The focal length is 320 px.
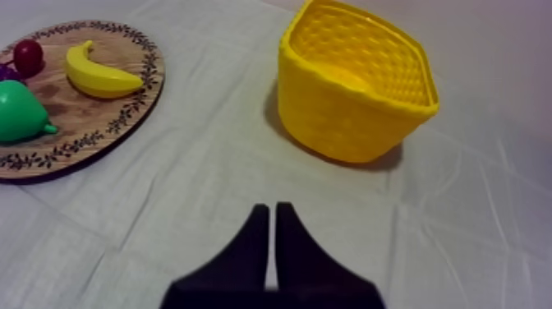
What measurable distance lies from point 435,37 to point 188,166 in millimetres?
522

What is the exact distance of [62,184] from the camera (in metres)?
0.249

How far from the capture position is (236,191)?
0.986 ft

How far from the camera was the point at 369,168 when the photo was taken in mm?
368

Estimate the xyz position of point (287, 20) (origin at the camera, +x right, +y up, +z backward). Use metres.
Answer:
(0.004, 0.251, -0.555)

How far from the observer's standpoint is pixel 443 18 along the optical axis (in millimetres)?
519

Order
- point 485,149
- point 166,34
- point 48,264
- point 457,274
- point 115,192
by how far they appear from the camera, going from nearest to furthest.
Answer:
point 48,264
point 115,192
point 457,274
point 166,34
point 485,149

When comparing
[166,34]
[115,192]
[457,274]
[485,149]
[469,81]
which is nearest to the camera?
[115,192]

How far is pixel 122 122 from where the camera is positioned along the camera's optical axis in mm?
303

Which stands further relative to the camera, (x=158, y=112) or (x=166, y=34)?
(x=166, y=34)

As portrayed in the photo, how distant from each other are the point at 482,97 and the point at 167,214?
0.654m

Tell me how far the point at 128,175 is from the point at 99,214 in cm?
4.9

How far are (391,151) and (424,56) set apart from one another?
13.9 centimetres

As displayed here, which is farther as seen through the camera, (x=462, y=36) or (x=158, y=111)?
(x=462, y=36)

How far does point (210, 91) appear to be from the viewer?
1.247 ft

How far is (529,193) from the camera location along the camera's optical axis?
43.7 cm

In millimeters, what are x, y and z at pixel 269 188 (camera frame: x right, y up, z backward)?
(-15, -33, -313)

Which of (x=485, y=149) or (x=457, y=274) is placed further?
(x=485, y=149)

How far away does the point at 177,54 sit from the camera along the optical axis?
1.352 ft

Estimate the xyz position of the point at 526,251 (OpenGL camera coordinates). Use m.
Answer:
(0.350, -0.139, -0.350)

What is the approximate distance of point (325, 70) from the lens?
0.468m

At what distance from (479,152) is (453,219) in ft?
0.585

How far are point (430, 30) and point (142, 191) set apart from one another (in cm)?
56.8
